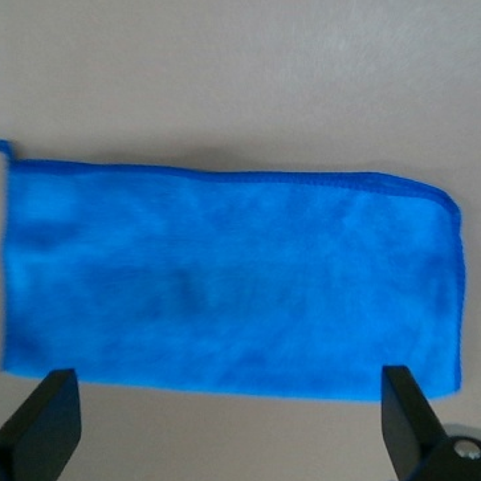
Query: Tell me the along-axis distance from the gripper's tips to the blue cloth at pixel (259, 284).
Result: 15.8 centimetres
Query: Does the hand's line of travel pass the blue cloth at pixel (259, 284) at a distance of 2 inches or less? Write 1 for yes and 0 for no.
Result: 1
